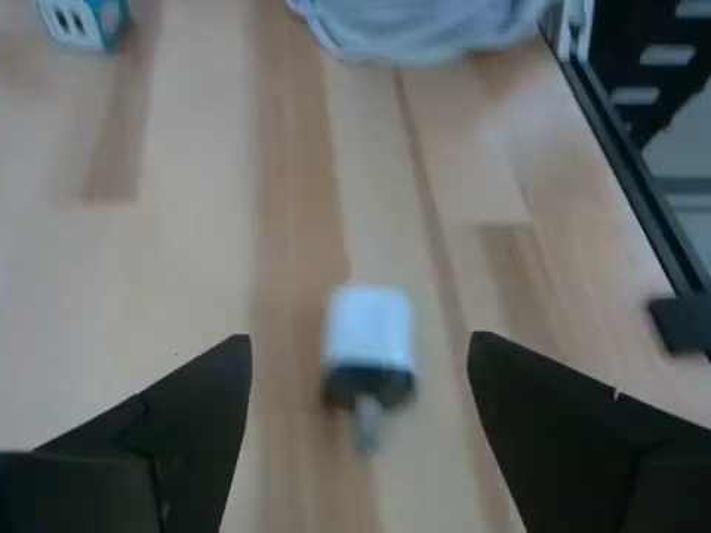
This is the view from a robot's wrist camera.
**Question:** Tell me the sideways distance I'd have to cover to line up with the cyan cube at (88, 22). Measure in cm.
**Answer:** left 13.2 centimetres

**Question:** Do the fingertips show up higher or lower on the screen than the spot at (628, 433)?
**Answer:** higher

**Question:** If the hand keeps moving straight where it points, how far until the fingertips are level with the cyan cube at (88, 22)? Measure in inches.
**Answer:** about 6.9 inches

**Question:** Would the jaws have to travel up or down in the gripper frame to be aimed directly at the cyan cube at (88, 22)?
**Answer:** up

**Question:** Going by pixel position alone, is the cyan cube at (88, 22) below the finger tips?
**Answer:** no

